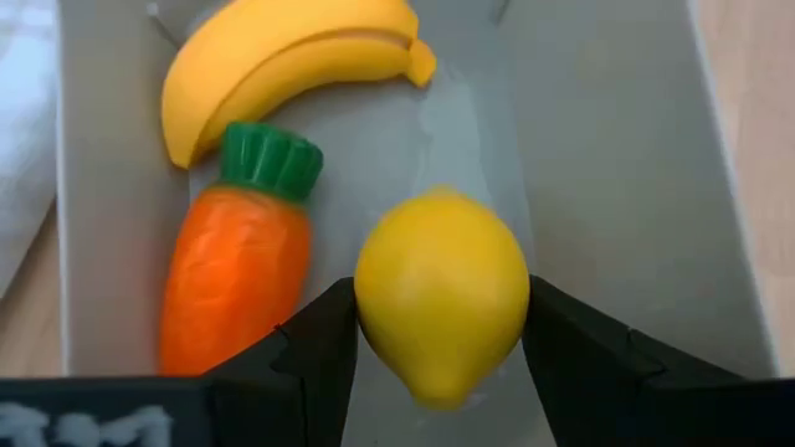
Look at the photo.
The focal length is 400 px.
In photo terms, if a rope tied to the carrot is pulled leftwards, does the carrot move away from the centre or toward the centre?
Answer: away from the centre
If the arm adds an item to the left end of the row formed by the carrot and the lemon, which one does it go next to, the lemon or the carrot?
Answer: the carrot
